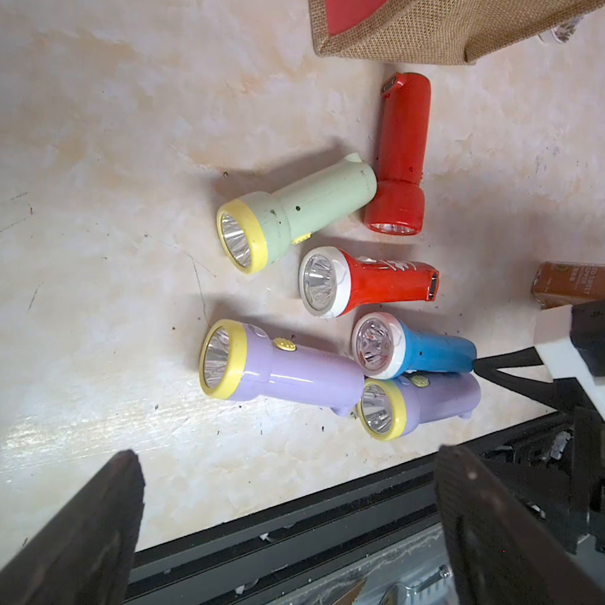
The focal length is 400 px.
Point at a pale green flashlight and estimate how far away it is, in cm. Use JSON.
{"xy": [262, 222], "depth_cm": 24.2}
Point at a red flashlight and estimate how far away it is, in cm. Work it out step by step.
Location: (395, 212)
Endpoints: (391, 234), (411, 73)
Span in pixels = √((411 - 391)² + (234 - 73)²) = 162 px
True span ≈ 12.1 cm
Depth = focal length × true span / span in pixels = 400 × 12.1 / 162 = 29.9 cm
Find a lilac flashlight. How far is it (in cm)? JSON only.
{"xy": [250, 364], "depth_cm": 24.1}
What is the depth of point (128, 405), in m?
0.250
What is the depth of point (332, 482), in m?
0.329
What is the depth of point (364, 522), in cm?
34.5
